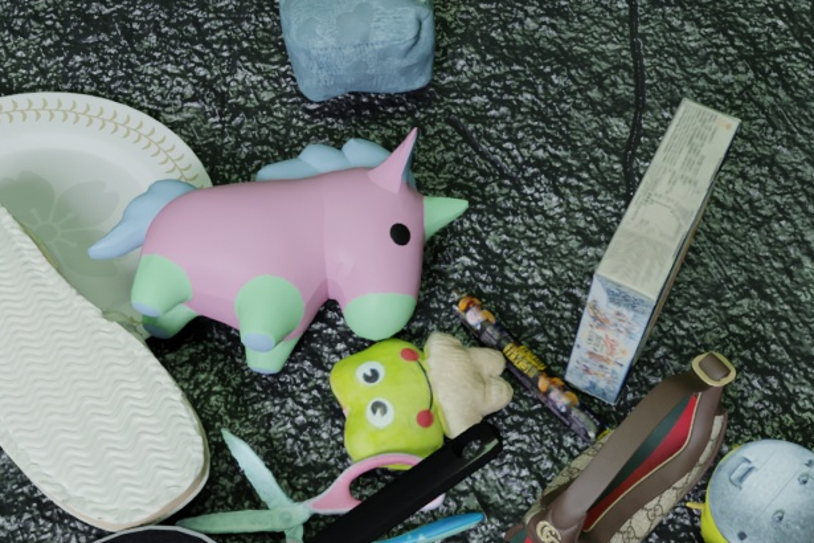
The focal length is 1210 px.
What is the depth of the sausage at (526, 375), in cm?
81.0
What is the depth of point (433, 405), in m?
0.768
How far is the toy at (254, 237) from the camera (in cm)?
79.7
